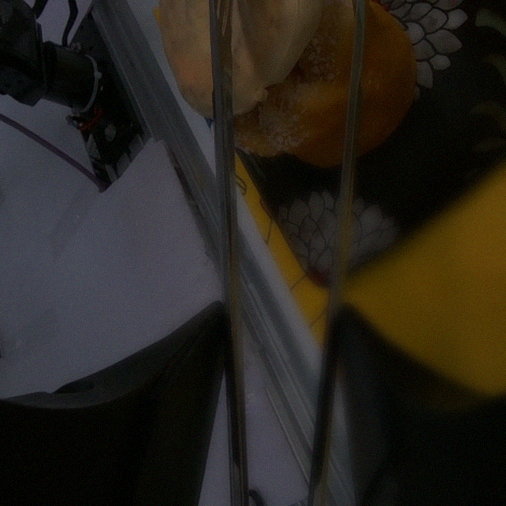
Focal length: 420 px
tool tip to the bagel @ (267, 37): 125mm
